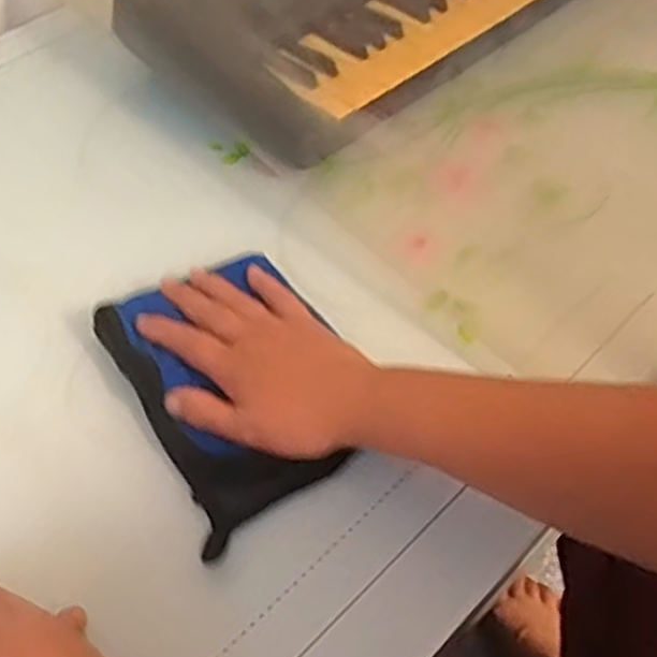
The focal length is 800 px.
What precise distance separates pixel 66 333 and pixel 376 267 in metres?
0.24

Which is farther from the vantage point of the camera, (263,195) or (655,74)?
(655,74)

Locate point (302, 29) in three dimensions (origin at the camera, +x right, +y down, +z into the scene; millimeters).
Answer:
(-28, -266, 734)

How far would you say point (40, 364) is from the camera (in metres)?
0.55

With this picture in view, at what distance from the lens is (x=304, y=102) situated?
68.6cm

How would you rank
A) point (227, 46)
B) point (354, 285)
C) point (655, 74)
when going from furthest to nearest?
point (655, 74) → point (227, 46) → point (354, 285)

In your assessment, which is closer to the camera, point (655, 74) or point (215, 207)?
point (215, 207)

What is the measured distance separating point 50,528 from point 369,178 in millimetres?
372

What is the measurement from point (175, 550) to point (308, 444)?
10.3cm

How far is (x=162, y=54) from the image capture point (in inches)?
27.99

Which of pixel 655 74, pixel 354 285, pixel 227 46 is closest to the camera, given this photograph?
pixel 354 285

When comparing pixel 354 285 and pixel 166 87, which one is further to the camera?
pixel 166 87

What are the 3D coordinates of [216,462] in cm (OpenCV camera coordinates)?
(-7.2, 8.4, 49.5)

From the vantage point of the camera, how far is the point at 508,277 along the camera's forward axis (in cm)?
65.7

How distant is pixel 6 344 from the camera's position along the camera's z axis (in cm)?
56.6

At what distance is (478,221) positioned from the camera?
686 millimetres

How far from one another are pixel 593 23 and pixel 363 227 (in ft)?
1.25

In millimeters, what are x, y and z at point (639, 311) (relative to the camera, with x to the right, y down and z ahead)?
(226, -11, 645)

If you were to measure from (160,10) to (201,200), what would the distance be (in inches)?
7.23

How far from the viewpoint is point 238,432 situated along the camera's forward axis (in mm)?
497

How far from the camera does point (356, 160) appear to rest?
0.66 m

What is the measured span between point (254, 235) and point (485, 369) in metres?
0.21

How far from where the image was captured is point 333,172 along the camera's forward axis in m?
0.65
